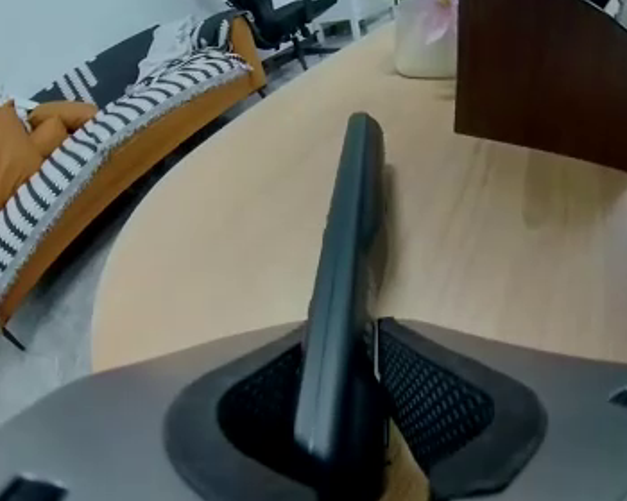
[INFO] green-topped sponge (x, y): not visible
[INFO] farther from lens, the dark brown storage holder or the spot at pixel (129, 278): the spot at pixel (129, 278)
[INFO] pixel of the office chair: (262, 6)
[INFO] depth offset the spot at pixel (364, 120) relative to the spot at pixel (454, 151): -0.038 m
